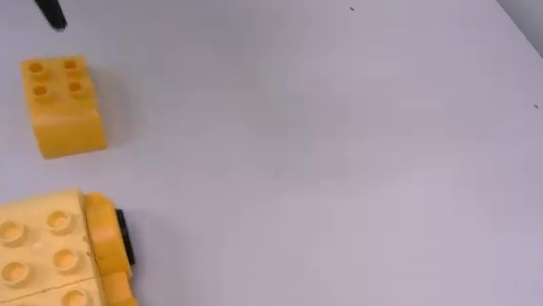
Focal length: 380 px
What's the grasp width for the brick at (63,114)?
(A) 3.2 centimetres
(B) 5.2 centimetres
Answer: A
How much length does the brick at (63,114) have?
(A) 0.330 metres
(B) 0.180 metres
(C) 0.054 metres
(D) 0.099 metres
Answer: C
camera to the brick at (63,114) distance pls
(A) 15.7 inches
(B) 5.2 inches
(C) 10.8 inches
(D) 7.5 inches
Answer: D
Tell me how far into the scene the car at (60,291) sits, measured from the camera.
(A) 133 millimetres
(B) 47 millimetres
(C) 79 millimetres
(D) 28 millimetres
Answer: A
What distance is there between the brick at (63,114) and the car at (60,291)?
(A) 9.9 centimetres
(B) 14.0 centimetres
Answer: A
